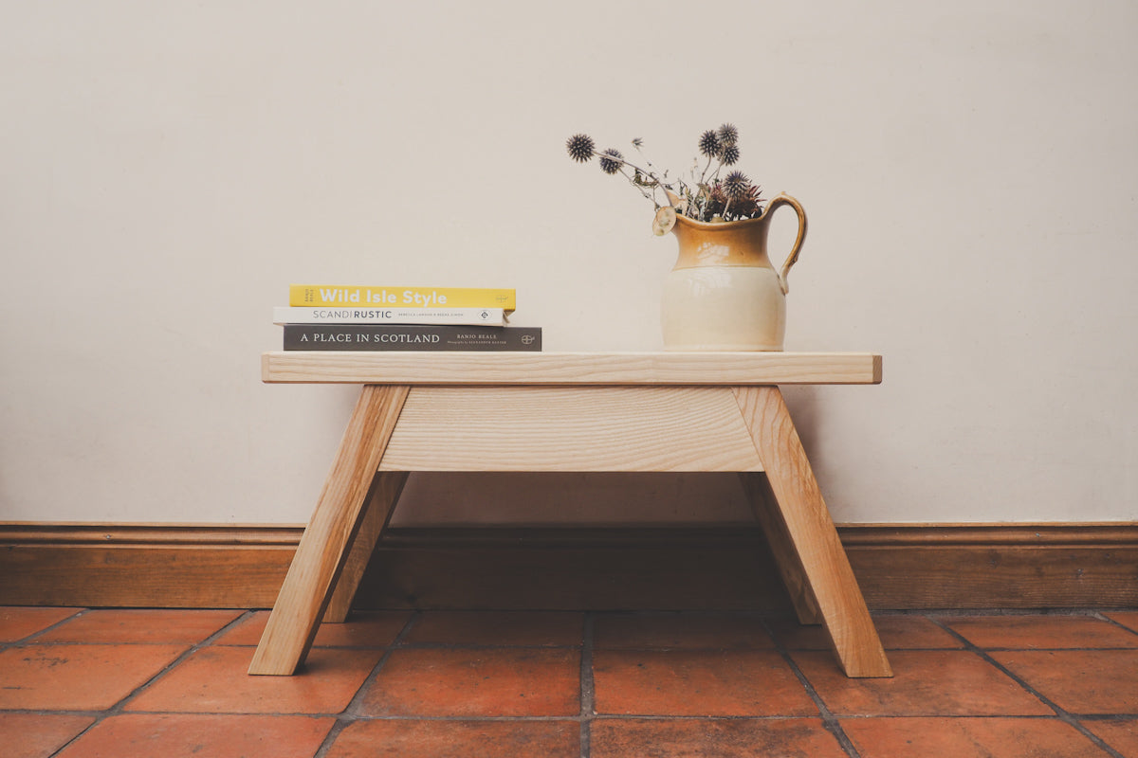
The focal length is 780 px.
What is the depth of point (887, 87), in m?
1.062
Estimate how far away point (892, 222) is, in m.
1.065
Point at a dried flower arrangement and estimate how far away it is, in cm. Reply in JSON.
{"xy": [688, 189], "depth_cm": 95.9}
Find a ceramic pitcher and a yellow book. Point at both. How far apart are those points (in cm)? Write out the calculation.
Ceramic pitcher: pixel (727, 284), depth ~ 84.7 cm
Yellow book: pixel (399, 296), depth ~ 86.3 cm
Gap in the image plane ~ 36.1 cm
Depth gap = 86.3 - 84.7 = 1.6 cm
Total distance = sqrt(gap in the image plane**2 + depth gap**2) = sqrt(36.1**2 + 1.6**2) = 36.1 cm
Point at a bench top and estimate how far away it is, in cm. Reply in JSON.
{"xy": [565, 369], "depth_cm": 77.8}
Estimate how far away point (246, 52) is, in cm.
106.5
